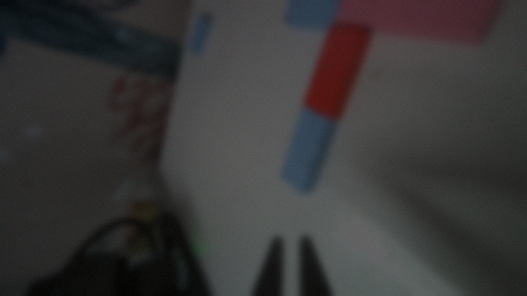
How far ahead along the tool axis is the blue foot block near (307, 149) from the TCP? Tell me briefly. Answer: 75 mm along the approach axis.
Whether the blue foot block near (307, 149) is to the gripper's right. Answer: yes
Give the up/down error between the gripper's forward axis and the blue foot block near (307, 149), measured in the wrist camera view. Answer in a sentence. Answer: Moving 3 mm up aligns it.
